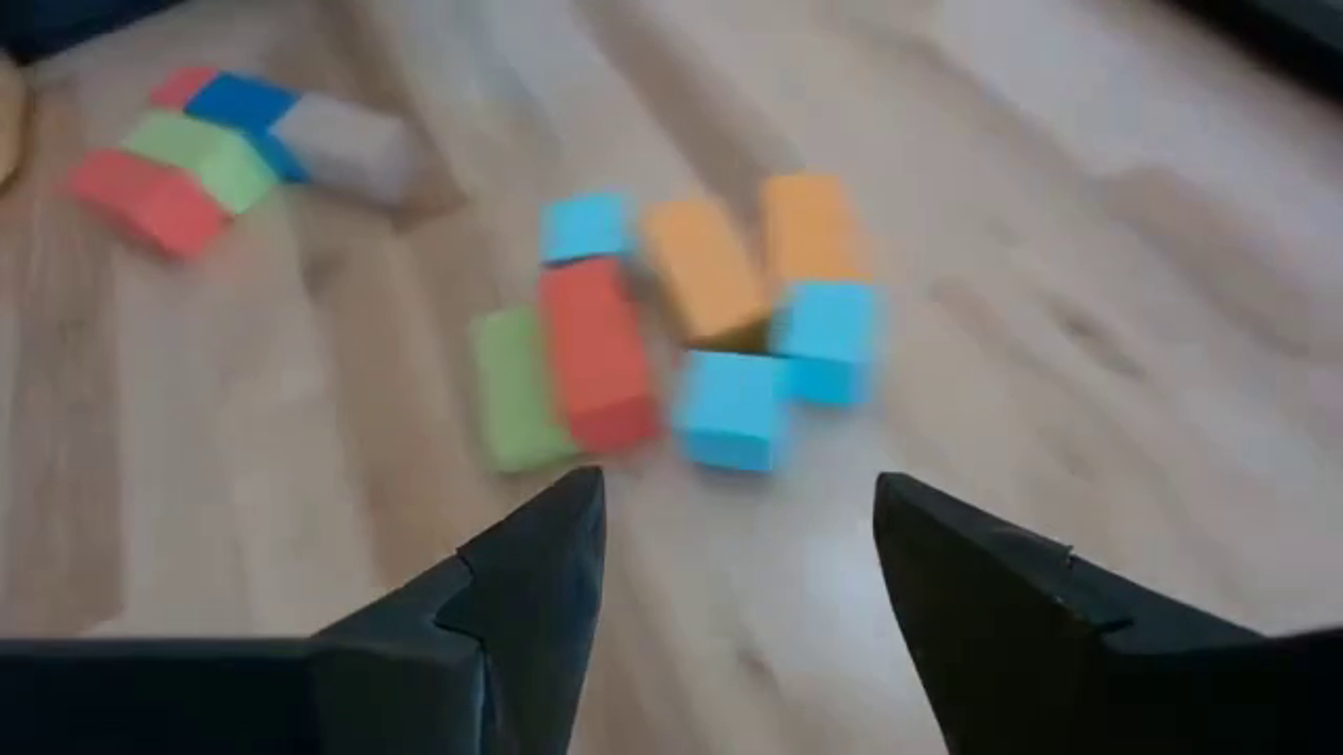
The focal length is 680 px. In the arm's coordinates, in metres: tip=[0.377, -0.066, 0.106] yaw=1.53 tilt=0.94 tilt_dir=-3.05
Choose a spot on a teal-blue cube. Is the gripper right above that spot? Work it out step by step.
Teal-blue cube: at (729, 416)
Going straight down, the gripper lands at: (781, 641)
Offset right in the picture ≈ -0.009 m
Offset up in the picture ≈ 0.058 m
Picture right, in the arm's axes = (cos(yaw), sin(yaw)) = (cos(1.53), sin(1.53)) = (0.041, 0.999)
Picture up, in the arm's axes = (-sin(yaw), cos(yaw)) = (-0.999, 0.041)
Move = offset right × picture right + offset up × picture up = -0.009 × (0.041, 0.999) + 0.058 × (-0.999, 0.041) = (-0.058, -0.007) m
Goal = tip + move = (0.377, -0.066) + (-0.058, -0.007) = (0.319, -0.073) m
Length of the move = √((-0.058)² + (-0.007)²) = 0.058 m
Lined up (within 0.02 m)? 0.058 ≥ 0.02, so no
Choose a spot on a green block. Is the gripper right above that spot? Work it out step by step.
Green block: at (183, 143)
Going straight down, the gripper lands at: (781, 641)
Offset right in the picture ≈ -0.262 m
Offset up in the picture ≈ 0.220 m
Picture right, in the arm's axes = (cos(yaw), sin(yaw)) = (cos(1.53), sin(1.53)) = (0.041, 0.999)
Picture up, in the arm's axes = (-sin(yaw), cos(yaw)) = (-0.999, 0.041)
Move = offset right × picture right + offset up × picture up = -0.262 × (0.041, 0.999) + 0.220 × (-0.999, 0.041) = (-0.231, -0.253) m
Goal = tip + move = (0.377, -0.066) + (-0.231, -0.253) = (0.146, -0.319) m
Length of the move = √((-0.231)² + (-0.253)²) = 0.343 m
Lined up (within 0.02 m)? 0.343 ≥ 0.02, so no
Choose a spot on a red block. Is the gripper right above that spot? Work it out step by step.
Red block: at (599, 359)
Going straight down, the gripper lands at: (781, 641)
Offset right in the picture ≈ -0.051 m
Offset up in the picture ≈ 0.081 m
Picture right, in the arm's axes = (cos(yaw), sin(yaw)) = (cos(1.53), sin(1.53)) = (0.041, 0.999)
Picture up, in the arm's axes = (-sin(yaw), cos(yaw)) = (-0.999, 0.041)
Move = offset right × picture right + offset up × picture up = -0.051 × (0.041, 0.999) + 0.081 × (-0.999, 0.041) = (-0.083, -0.048) m
Goal = tip + move = (0.377, -0.066) + (-0.083, -0.048) = (0.294, -0.114) m
Length of the move = √((-0.083)² + (-0.048)²) = 0.096 m
Lined up (within 0.02 m)? 0.096 ≥ 0.02, so no
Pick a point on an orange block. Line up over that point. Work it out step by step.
Orange block: at (701, 263)
Going straight down, the gripper lands at: (781, 641)
Offset right in the picture ≈ -0.017 m
Offset up in the picture ≈ 0.117 m
Picture right, in the arm's axes = (cos(yaw), sin(yaw)) = (cos(1.53), sin(1.53)) = (0.041, 0.999)
Picture up, in the arm's axes = (-sin(yaw), cos(yaw)) = (-0.999, 0.041)
Move = offset right × picture right + offset up × picture up = -0.017 × (0.041, 0.999) + 0.117 × (-0.999, 0.041) = (-0.118, -0.012) m
Goal = tip + move = (0.377, -0.066) + (-0.118, -0.012) = (0.259, -0.078) m
Length of the move = √((-0.118)² + (-0.012)²) = 0.119 m
Lined up to begin with (within 0.02 m)? 0.119 ≥ 0.02, so no
